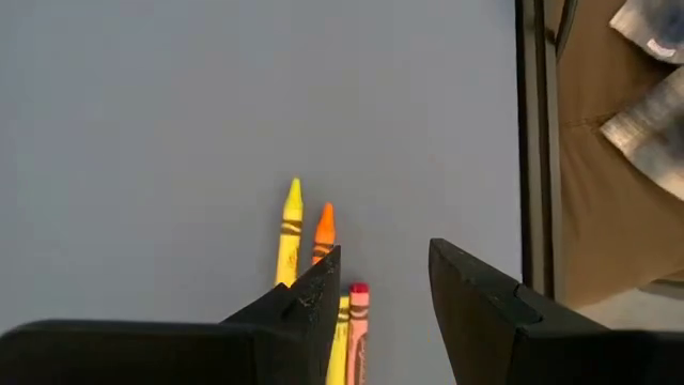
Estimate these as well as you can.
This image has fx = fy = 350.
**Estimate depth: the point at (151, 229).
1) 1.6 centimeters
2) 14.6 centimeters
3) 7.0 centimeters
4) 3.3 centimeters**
2

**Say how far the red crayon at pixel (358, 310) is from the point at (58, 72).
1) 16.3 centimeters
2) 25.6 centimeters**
1

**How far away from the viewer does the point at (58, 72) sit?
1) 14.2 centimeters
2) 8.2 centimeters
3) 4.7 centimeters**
1

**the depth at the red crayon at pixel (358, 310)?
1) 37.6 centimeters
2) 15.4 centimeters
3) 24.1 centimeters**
2

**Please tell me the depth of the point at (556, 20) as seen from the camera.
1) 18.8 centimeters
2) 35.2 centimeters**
1

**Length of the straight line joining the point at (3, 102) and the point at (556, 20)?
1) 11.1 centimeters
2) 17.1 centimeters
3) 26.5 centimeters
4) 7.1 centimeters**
3

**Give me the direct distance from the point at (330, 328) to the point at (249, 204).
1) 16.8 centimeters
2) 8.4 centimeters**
2

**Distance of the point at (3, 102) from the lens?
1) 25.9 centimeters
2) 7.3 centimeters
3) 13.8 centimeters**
3

